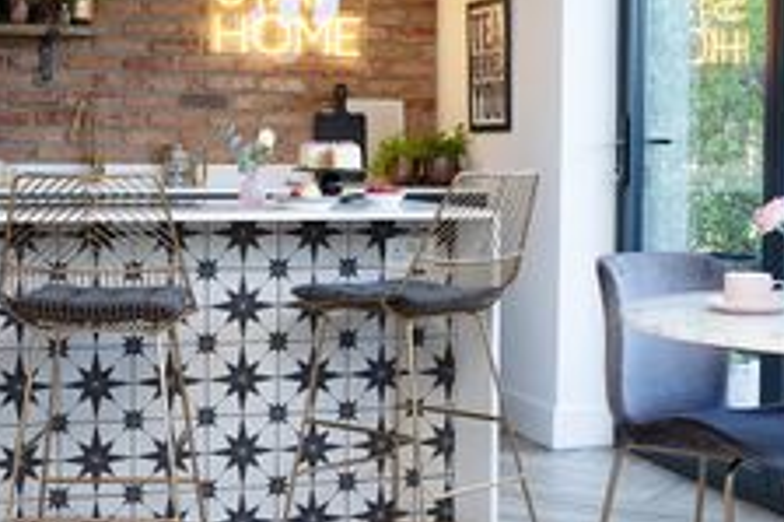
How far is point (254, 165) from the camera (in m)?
4.309
